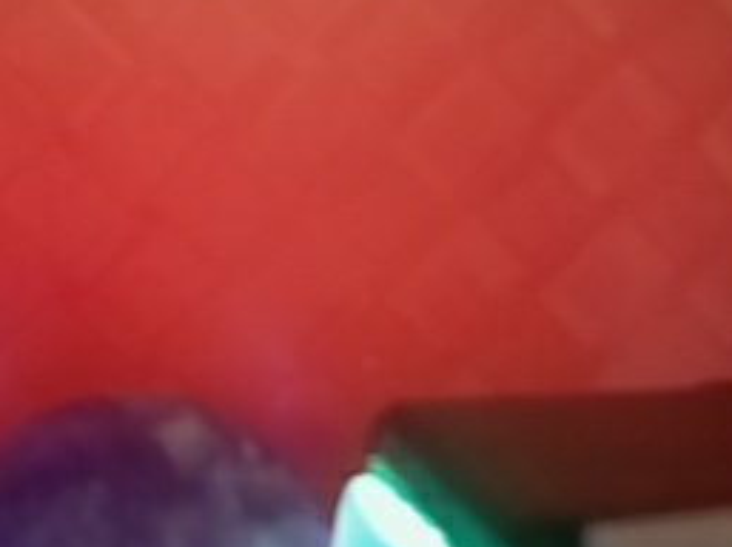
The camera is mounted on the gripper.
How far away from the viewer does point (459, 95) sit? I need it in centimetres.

About 7.2 cm.

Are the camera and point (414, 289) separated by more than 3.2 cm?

yes

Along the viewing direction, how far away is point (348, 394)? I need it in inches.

I'd estimate 2.9 in.

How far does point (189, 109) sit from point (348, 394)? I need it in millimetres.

approx 25 mm

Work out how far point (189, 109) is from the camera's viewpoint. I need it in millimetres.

Somewhere near 67 mm.

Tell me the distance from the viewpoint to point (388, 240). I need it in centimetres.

Close to 7.2 cm.

